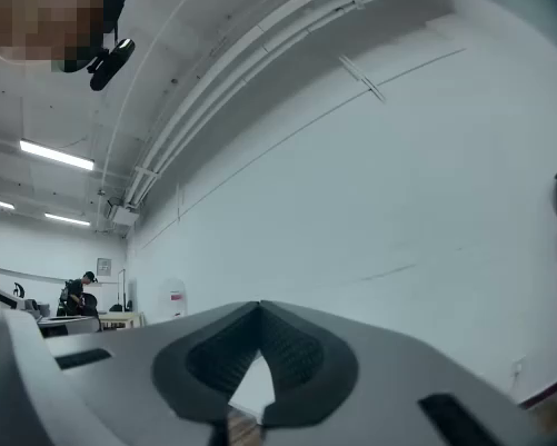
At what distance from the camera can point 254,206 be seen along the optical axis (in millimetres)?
1267

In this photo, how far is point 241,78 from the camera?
114.2 centimetres

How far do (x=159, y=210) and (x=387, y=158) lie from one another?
313.3 cm

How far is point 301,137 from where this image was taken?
3.705ft

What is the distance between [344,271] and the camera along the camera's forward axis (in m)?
0.84

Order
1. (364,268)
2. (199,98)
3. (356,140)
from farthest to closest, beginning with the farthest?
(199,98), (356,140), (364,268)

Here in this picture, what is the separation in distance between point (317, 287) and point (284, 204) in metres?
0.56

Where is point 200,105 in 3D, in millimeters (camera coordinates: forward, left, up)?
(1257, 700, 1100)

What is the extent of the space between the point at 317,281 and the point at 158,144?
2025 mm

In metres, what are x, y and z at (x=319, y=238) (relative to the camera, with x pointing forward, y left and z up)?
(0.945, -0.233, -0.088)

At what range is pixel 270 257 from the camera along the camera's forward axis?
3.607ft

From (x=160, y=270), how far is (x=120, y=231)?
3.27m

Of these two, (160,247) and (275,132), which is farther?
(160,247)

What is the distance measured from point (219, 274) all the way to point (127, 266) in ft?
14.34

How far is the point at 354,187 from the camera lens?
2.900ft

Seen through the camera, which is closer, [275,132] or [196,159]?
[275,132]

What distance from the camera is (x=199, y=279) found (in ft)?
4.90

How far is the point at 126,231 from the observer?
3791 millimetres

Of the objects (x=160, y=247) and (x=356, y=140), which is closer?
(x=356, y=140)

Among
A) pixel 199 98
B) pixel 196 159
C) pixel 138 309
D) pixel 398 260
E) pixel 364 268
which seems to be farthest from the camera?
pixel 138 309

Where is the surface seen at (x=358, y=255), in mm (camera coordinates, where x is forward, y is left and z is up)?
(814, -405, -163)

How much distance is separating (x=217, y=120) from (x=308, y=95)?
1324mm

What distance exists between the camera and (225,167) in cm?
158.3
